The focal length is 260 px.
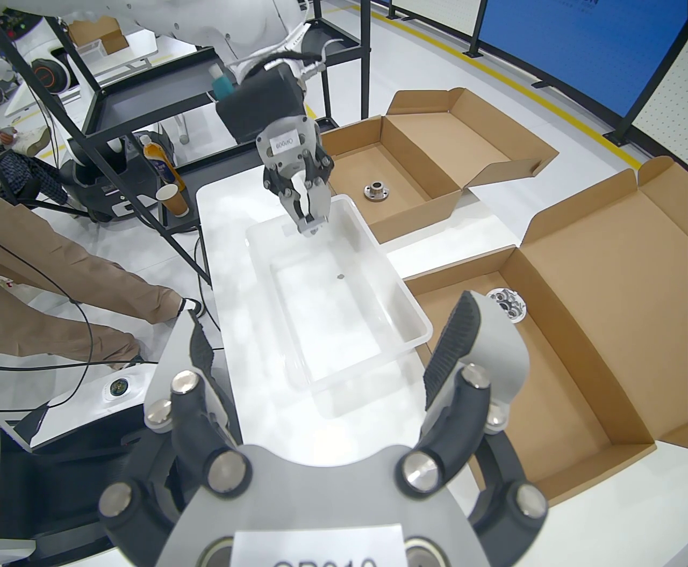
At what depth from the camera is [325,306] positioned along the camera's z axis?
1.495 ft

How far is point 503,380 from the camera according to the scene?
77mm

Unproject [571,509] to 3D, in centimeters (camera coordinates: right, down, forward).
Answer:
(30.1, 29.2, 29.4)

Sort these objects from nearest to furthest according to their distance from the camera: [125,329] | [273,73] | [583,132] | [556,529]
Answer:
[273,73]
[556,529]
[125,329]
[583,132]

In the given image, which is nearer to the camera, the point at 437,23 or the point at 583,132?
the point at 583,132

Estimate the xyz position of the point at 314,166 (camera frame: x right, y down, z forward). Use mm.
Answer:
(-27, -137, 310)

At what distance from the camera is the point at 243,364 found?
417 mm

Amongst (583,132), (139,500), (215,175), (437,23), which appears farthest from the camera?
(437,23)

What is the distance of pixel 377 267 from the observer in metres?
0.427

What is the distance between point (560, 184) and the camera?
1.283 meters

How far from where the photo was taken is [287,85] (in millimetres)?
213

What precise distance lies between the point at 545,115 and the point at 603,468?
2.125 meters

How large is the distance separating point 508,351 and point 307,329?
14.98 inches

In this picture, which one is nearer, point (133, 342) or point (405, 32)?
point (133, 342)

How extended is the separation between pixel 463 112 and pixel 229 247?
692mm

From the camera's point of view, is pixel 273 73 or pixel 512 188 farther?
pixel 512 188

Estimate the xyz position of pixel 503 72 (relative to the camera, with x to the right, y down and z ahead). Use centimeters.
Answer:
(130.8, -161.6, 185.2)

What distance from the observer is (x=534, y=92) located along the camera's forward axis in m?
1.696

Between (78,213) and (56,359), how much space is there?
2.512 ft

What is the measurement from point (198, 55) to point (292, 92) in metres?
0.843

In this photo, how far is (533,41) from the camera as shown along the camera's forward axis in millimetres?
1551

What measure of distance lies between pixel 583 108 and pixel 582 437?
2305 mm

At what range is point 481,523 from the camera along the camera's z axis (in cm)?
6.0
